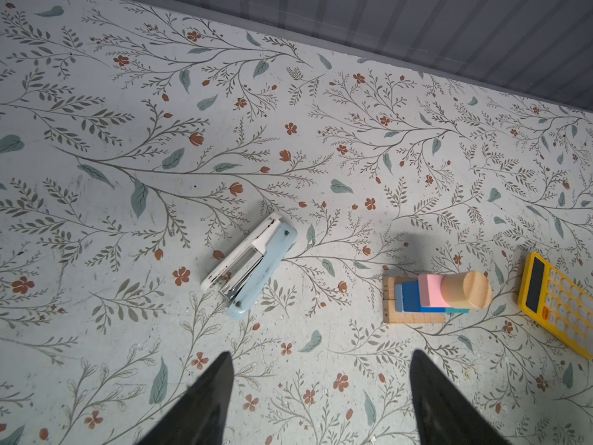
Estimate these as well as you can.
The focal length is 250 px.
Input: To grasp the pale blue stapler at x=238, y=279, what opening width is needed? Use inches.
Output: 1.7 inches
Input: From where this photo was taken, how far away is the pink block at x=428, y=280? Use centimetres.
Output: 24.2 centimetres
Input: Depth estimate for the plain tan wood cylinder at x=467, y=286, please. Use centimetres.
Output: 21.7 centimetres
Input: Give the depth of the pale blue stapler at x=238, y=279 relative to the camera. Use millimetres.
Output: 245 millimetres
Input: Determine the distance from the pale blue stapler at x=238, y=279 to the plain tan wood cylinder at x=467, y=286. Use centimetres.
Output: 21.1 centimetres
